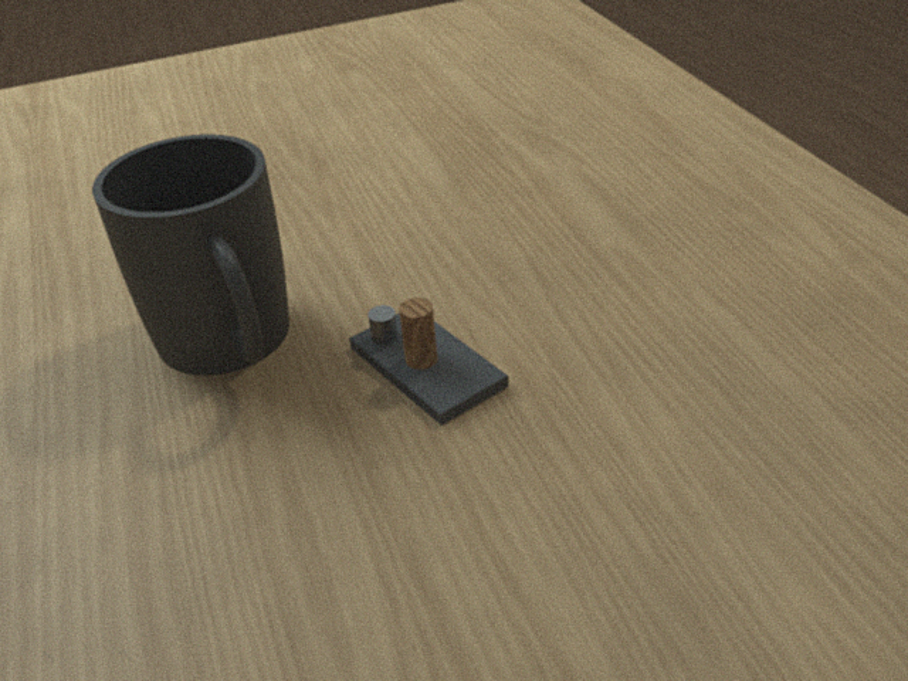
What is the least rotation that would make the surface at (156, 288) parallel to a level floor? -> 88°
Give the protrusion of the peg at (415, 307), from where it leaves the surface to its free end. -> 37 millimeters
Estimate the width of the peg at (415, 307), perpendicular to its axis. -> 19 millimeters
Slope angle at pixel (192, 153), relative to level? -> 90°
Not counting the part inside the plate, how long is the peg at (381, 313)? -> 18 millimeters
